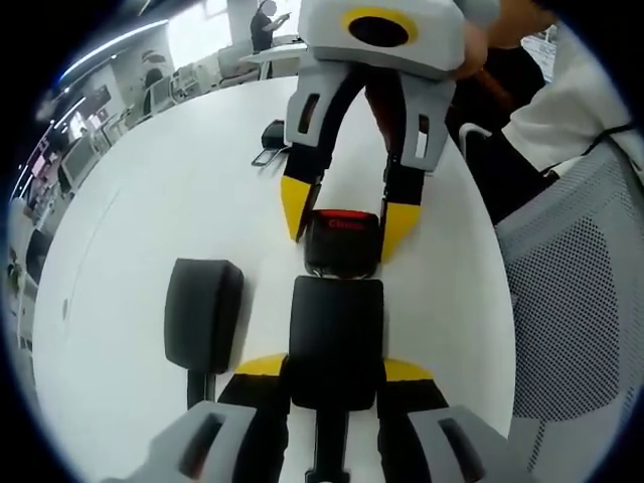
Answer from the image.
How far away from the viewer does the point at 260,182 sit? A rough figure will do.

around 19 centimeters

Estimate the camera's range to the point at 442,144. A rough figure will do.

around 10 centimeters

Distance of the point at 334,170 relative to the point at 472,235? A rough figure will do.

around 15 centimeters

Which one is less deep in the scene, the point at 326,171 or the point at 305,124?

the point at 305,124

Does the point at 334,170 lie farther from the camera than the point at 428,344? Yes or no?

yes

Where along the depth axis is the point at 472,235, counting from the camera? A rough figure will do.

around 17 centimeters

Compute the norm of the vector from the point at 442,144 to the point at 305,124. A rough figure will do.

around 9 centimeters

